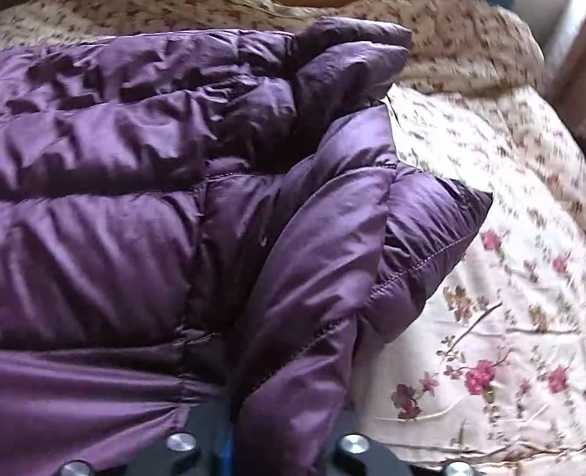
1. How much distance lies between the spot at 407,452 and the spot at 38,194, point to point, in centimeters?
20.2
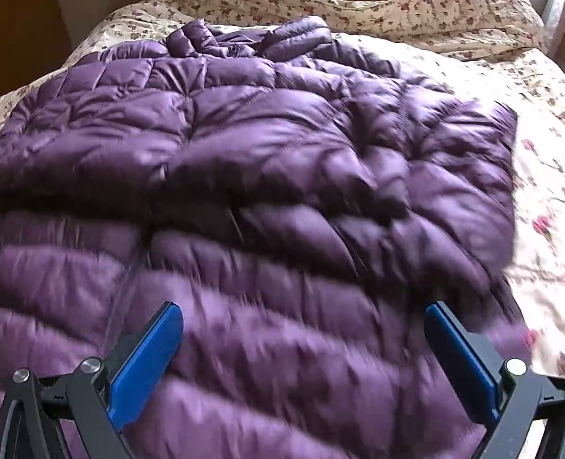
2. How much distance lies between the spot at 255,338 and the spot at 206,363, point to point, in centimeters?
2.3
